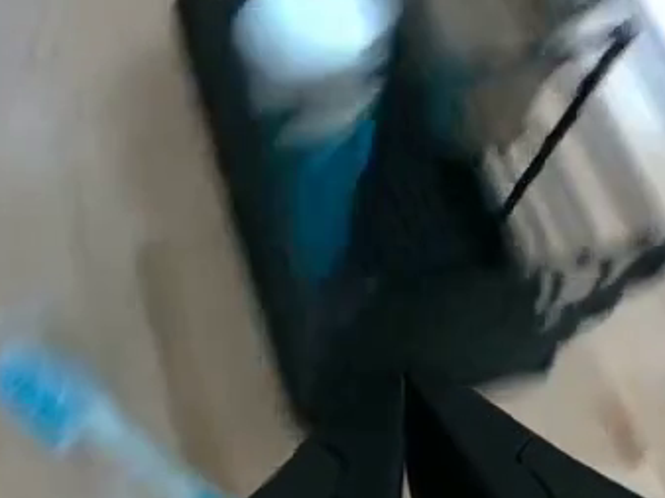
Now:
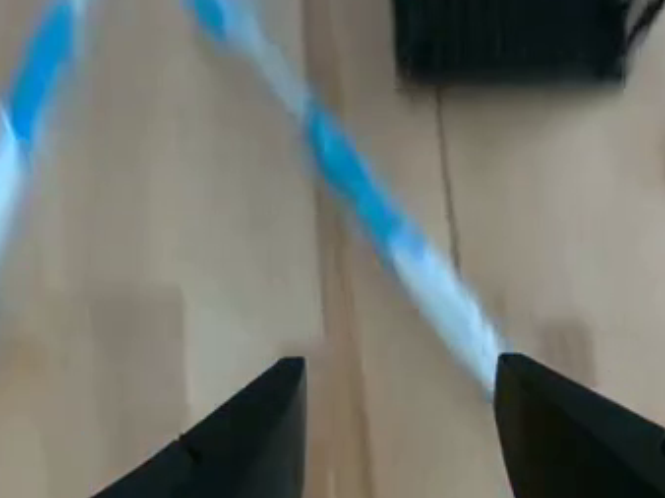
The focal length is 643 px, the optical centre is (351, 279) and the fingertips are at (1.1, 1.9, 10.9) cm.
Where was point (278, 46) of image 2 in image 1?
[139, 427]
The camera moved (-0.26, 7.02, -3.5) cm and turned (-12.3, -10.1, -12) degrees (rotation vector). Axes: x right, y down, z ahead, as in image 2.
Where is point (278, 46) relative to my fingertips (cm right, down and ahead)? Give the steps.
Match in image 1: (139, 427)
Lens distortion: small
Corrected for the turn = (139, 427) rotated by (12.3, 10.1, 12) degrees = (251, 251)
Shift in y = 251 - 46 = 205 px
Pixels from centre = 251 - 279 = -28 px
Depth = (focal length * move down - pixels from centre * move ahead) / shift = (643 * 7.02 - (-28) * (-3.5)) / 205 = (4513.86 - 98) / 205 = 4415.86 / 205 = 21.5 cm
Right of the camera = (x - centre x) * depth / focal length = (278 - 351) * 21.5 / 643 = -2.4 cm
Down from the camera = (y - centre y) * depth / focal length = (46 - 279) * 21.5 / 643 = -7.8 cm
From the fingertips = (right, down, depth) - fingertips = (-2.4, -7.8, 21.5) - (1.1, 1.9, 10.9) = (-3.5, -9.7, 10.6) cm
Between the fingers? no
